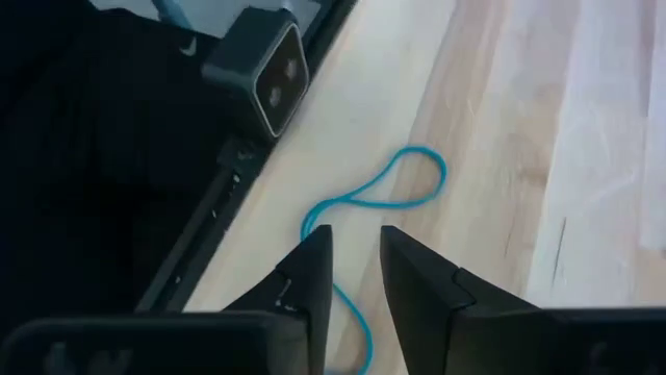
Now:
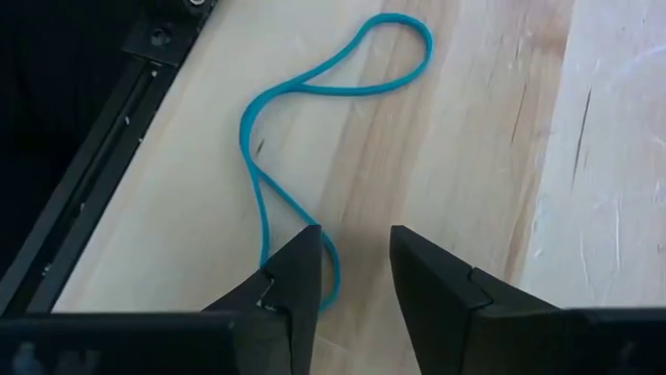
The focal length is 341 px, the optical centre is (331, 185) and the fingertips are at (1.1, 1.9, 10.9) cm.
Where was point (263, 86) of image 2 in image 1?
[319, 199]
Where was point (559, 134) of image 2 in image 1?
[541, 250]
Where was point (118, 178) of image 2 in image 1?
[207, 261]
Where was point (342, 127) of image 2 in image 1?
[376, 233]
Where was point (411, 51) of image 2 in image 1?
[430, 177]
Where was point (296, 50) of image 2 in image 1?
[342, 172]
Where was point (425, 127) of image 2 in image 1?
[438, 238]
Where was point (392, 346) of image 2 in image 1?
out of view
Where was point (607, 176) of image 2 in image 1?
[579, 284]
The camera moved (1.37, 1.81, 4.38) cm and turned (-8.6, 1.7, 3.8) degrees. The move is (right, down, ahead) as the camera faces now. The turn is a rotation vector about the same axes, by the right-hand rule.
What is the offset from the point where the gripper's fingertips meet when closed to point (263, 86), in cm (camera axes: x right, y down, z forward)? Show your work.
Same point in image 1: (319, 199)
Lens distortion: small
Corrected for the turn = (319, 199) rotated by (8.6, -1.7, -3.8) degrees = (308, 149)
Disparity in y = 149 - 86 = 63 px
Pixels from centre = 149 - 185 = -36 px
Depth = (focal length * move down - pixels from centre * move ahead) / disparity = (341 * 1.81 - (-36) * 4.38) / 63 = (617.21 - (-157.68)) / 63 = 774.89 / 63 = 12.3 cm
Right of the camera = (x - centre x) * depth / focal length = (263 - 331) * 12.3 / 341 = -2.5 cm
Down from the camera = (y - centre y) * depth / focal length = (86 - 185) * 12.3 / 341 = -3.6 cm
Offset = (right, down, depth) - fingertips = (-2.5, -3.6, 12.3) - (1.1, 1.9, 10.9) = (-3.6, -5.5, 1.4) cm
Between the fingers? no
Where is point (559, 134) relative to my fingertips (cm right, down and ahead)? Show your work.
Same point in image 1: (541, 250)
Lens distortion: small
Corrected for the turn = (541, 250) rotated by (8.6, -1.7, -3.8) degrees = (527, 184)
Disparity in y = 184 - 134 = 50 px
Pixels from centre = 184 - 185 = -1 px
Depth = (focal length * move down - pixels from centre * move ahead) / disparity = (341 * 1.81 - (-1) * 4.38) / 50 = (617.21 - (-4.38)) / 50 = 621.59 / 50 = 12.4 cm
Right of the camera = (x - centre x) * depth / focal length = (559 - 331) * 12.4 / 341 = 8.3 cm
Down from the camera = (y - centre y) * depth / focal length = (134 - 185) * 12.4 / 341 = -1.9 cm
Offset = (right, down, depth) - fingertips = (8.3, -1.9, 12.4) - (1.1, 1.9, 10.9) = (7.2, -3.8, 1.5) cm
Between the fingers? no
